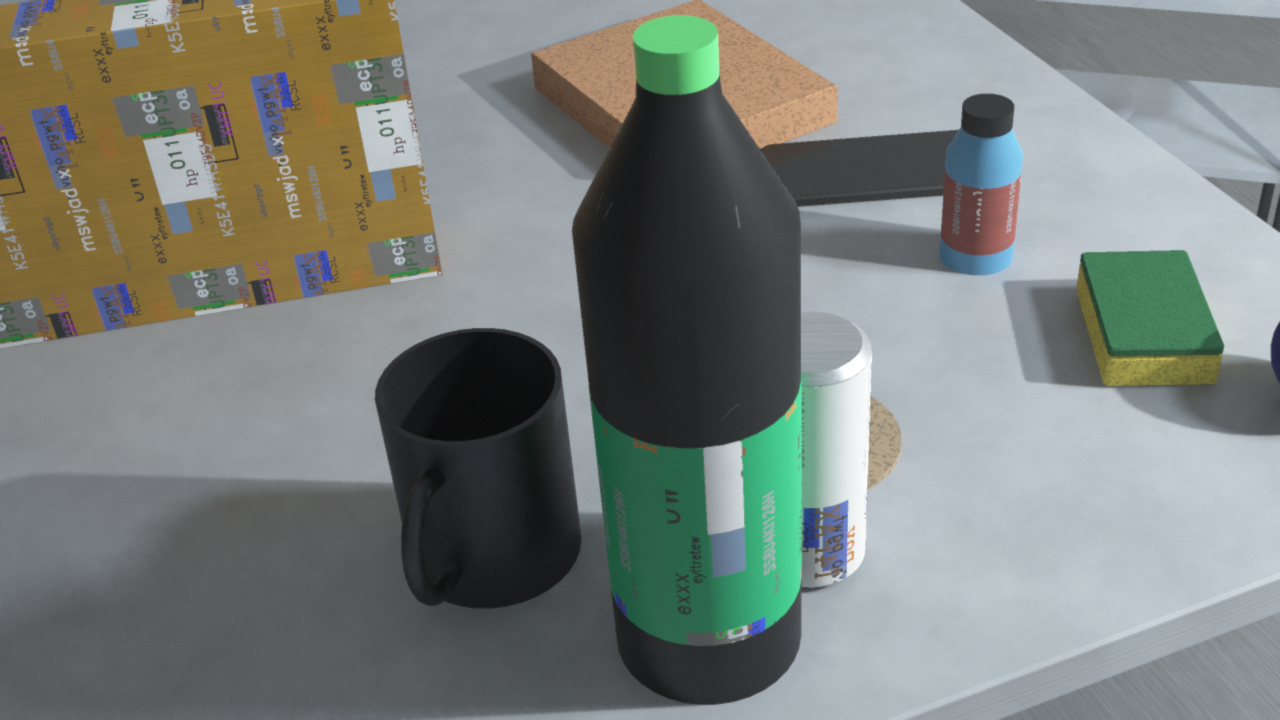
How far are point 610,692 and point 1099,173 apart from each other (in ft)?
1.749

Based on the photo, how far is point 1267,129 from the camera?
217.9 cm

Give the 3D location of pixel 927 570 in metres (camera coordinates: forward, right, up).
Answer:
(0.759, 0.141, -0.103)

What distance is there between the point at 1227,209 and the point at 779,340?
51.9 cm

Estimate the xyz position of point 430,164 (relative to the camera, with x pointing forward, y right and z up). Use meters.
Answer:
(1.101, -0.149, 0.139)

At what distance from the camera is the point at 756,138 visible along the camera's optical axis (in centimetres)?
107.6

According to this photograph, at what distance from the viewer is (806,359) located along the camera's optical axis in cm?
68.0

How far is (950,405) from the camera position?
0.856 meters

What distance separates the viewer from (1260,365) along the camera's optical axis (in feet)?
2.840

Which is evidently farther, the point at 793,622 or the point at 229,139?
the point at 229,139

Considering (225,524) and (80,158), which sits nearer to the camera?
(225,524)

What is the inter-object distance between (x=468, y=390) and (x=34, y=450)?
0.276m

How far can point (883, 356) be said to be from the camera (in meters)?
0.894

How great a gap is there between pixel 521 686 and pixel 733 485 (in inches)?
6.59

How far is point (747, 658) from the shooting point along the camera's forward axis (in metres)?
0.688

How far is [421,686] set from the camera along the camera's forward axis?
28.41 inches

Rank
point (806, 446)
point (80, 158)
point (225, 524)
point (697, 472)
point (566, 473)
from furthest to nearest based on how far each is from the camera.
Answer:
point (80, 158) → point (225, 524) → point (566, 473) → point (806, 446) → point (697, 472)
